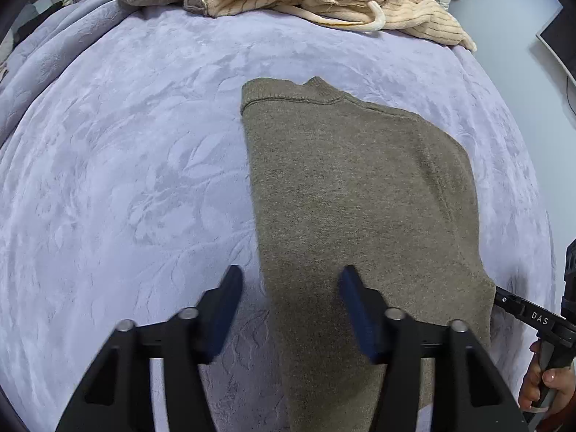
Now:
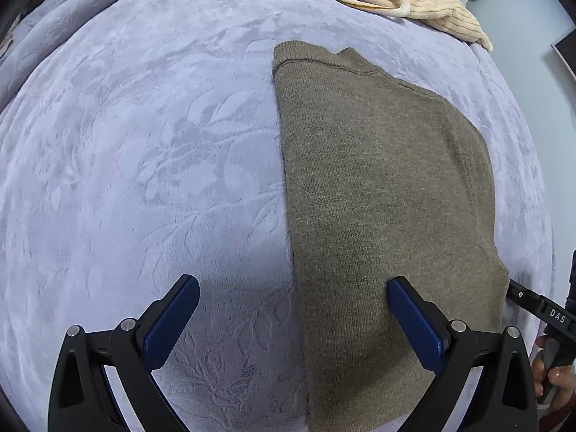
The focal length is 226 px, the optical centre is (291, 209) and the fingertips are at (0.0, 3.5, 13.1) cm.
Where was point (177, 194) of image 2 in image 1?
[162, 235]
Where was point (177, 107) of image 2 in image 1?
[158, 153]
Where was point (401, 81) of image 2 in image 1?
[370, 104]
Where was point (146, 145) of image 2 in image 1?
[134, 190]
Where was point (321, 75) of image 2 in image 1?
[283, 113]
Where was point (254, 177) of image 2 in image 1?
[228, 217]
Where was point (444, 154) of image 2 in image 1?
[415, 176]
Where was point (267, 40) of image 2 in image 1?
[237, 78]
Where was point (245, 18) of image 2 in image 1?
[217, 55]
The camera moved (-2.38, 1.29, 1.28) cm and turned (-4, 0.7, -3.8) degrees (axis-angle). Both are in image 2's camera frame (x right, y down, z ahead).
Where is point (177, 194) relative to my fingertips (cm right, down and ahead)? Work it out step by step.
Match in image 1: (162, 235)
Lens distortion: too large to triangulate
Estimated depth ≈ 13.9 cm
Right of the camera ≈ -7.7 cm
Down from the camera ≈ -1.0 cm
Offset = (right, down, depth) - fingertips = (-7.7, -1.0, 13.9) - (0.0, 3.5, 13.1) = (-7.7, -4.5, 0.8) cm
Is that point where the fingertips would close? no
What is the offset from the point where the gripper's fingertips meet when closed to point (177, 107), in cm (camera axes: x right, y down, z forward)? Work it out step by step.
Match in image 1: (158, 153)
Lens distortion: too large to triangulate
Estimated depth ≈ 15.0 cm
Right of the camera ≈ -9.1 cm
Down from the camera ≈ -8.1 cm
Offset = (right, down, depth) - fingertips = (-9.1, -8.1, 15.0) - (0.0, 3.5, 13.1) = (-9.1, -11.6, 1.9) cm
Is that point where the fingertips would close? no
